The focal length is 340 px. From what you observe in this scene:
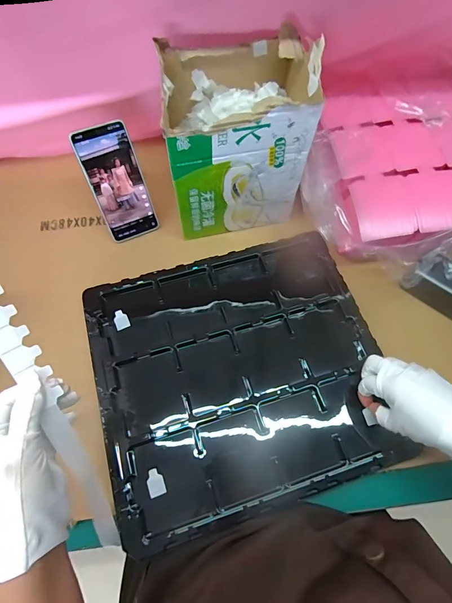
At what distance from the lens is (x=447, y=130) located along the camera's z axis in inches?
20.74

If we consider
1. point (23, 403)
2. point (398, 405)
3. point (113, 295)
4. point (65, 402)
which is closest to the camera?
point (23, 403)

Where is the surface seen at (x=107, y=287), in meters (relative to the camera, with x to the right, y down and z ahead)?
(-0.173, -0.020, 0.496)

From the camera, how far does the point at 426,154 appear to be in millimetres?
513

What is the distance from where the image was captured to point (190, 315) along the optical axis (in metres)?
0.491

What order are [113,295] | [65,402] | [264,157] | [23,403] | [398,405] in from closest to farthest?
[23,403] < [65,402] < [398,405] < [264,157] < [113,295]

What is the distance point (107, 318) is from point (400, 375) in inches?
15.17

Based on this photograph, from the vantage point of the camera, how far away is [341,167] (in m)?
0.504

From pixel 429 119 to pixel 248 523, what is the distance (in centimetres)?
62.6

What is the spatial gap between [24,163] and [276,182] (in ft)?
1.577

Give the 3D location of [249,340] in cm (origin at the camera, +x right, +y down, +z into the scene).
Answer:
(3.3, 5.5, 47.6)

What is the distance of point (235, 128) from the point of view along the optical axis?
0.387 meters

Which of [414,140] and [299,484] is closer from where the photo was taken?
[299,484]

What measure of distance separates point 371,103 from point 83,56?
45.8 centimetres

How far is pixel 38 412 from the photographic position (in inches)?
11.23

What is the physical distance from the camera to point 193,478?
40.3 centimetres

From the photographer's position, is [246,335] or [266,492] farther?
[246,335]

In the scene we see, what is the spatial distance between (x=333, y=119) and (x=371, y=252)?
233 mm

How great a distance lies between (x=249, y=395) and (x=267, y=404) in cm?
2.5

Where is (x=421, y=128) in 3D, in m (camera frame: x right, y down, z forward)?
(0.307, -0.272, 0.534)

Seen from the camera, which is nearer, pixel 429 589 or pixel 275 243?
pixel 429 589

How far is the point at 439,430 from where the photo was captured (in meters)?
0.346

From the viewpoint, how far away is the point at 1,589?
0.252 metres
